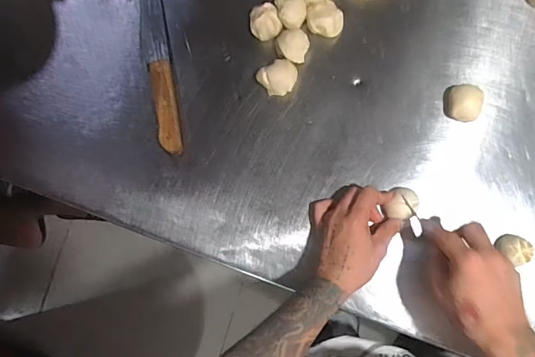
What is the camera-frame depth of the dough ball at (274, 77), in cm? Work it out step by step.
Opposite edges: (255, 77), (297, 77)
Actual size across the view ≈ 5.7 cm
Apparent size = 297 − 255 = 42 px
Focal length ≈ 420 px
Distance = focal length × actual size / apparent size = 420 × 5.7 / 42 = 57.0 cm
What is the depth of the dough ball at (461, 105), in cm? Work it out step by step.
Opposite edges: (442, 101), (484, 101)
Actual size across the view ≈ 5.5 cm
Apparent size = 484 − 442 = 42 px
Distance = focal length × actual size / apparent size = 420 × 5.5 / 42 = 55.0 cm
